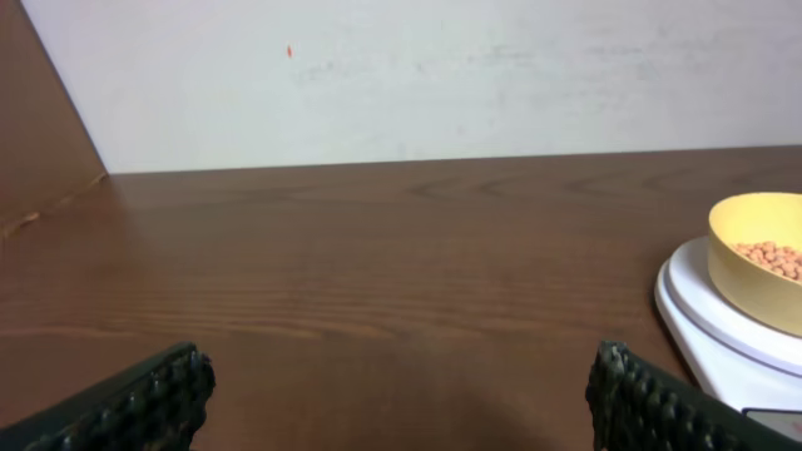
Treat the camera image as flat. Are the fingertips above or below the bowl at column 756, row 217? below
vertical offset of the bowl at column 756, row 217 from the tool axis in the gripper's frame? down by 5.4 cm
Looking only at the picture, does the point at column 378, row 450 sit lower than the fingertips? yes
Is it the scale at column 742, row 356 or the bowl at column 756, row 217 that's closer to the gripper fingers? the scale
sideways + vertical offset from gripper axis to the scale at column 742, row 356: right by 21.2 cm, down by 11.1 cm
